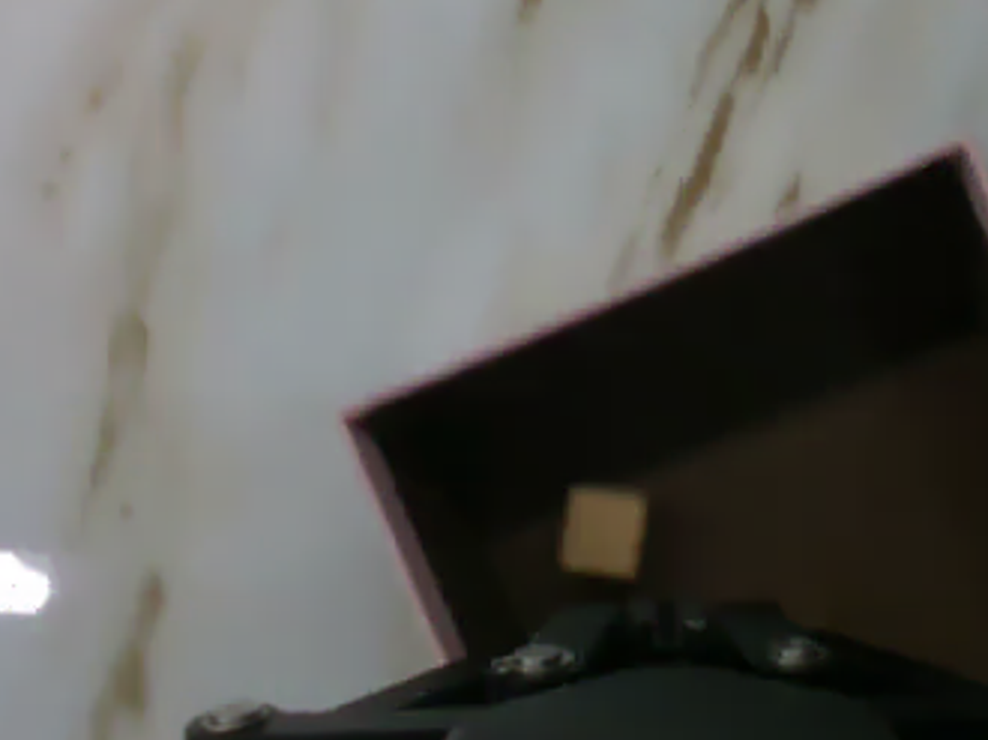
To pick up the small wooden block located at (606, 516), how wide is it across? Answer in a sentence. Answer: Side to side, the width of the small wooden block located at (606, 516) is about 1.9 centimeters.
